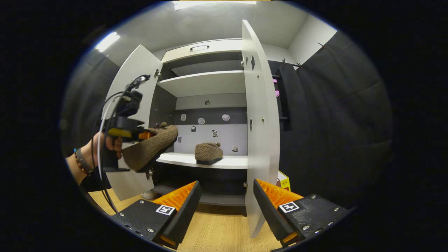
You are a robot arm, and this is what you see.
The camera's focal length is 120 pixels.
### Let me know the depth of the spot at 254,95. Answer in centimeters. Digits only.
24.5

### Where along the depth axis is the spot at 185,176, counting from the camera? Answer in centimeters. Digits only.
66.7

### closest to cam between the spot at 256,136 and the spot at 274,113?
spot at 274,113

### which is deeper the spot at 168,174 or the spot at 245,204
spot at 168,174

